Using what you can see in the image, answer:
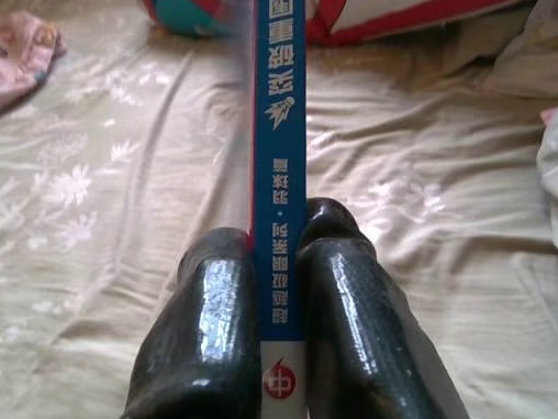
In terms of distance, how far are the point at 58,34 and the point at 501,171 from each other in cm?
96.7

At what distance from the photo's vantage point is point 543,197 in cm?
51.3

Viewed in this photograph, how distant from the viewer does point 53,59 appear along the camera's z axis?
99.9 cm

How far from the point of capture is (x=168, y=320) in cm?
6.5

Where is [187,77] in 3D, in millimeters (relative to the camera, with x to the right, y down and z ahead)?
(-176, -250, 840)

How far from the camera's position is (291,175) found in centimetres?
8.9

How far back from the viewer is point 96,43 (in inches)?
40.56

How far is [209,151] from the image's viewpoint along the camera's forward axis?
2.206 feet

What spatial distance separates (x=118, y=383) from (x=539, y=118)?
611mm

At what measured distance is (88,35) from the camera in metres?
1.069

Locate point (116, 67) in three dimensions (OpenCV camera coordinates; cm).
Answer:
(-34.4, -29.9, 92.7)

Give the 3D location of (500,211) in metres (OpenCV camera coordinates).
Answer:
(0.250, 0.003, 0.510)

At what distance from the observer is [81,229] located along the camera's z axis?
0.590 m

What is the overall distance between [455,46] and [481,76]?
67 mm

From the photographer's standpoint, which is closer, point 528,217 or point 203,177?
point 528,217

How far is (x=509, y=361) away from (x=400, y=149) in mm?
313

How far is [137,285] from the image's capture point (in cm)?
50.2

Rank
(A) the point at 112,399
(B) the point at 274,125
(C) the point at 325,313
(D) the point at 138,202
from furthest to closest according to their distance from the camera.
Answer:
(D) the point at 138,202
(A) the point at 112,399
(B) the point at 274,125
(C) the point at 325,313

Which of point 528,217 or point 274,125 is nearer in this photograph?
point 274,125

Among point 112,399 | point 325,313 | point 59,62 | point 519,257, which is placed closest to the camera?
point 325,313

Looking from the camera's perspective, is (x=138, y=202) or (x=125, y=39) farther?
(x=125, y=39)

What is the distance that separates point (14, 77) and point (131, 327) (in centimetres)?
73.7

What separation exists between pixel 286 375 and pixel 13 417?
0.451 meters
